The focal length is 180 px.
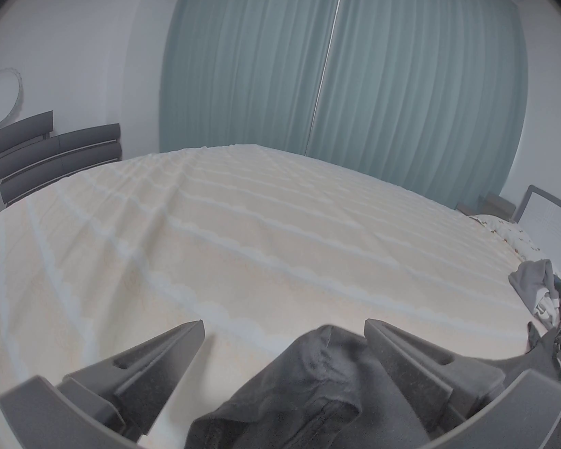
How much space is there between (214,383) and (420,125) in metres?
1.562

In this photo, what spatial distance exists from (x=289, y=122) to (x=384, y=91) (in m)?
0.721

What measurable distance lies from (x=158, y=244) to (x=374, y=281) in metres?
0.233

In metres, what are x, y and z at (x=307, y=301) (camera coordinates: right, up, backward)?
(0.023, -0.064, -0.140)

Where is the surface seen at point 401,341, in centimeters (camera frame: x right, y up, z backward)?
(5.5, -5.2, -6.0)

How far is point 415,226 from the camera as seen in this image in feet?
1.200

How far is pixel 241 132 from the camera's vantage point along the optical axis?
1379 millimetres

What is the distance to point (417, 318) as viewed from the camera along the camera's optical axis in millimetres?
135

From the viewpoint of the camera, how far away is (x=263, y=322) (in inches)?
4.60

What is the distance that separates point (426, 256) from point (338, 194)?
0.253 meters

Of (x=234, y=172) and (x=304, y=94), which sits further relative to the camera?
(x=304, y=94)

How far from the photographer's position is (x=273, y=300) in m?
0.136

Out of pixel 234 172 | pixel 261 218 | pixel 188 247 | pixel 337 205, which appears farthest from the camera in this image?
pixel 234 172

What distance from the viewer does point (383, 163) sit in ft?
3.791

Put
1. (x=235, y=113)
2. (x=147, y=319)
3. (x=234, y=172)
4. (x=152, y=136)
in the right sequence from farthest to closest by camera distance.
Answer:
(x=152, y=136) → (x=235, y=113) → (x=234, y=172) → (x=147, y=319)

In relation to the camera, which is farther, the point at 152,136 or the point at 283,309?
the point at 152,136

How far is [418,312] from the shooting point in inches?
5.58

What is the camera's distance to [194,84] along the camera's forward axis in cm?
128.2

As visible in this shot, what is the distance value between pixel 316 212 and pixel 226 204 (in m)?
0.152

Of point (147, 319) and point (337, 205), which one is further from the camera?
point (337, 205)

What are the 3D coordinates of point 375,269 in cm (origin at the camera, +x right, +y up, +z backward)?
(11.5, -5.3, -19.4)

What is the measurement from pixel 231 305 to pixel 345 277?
11.7cm

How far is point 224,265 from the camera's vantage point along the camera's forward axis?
0.522 ft
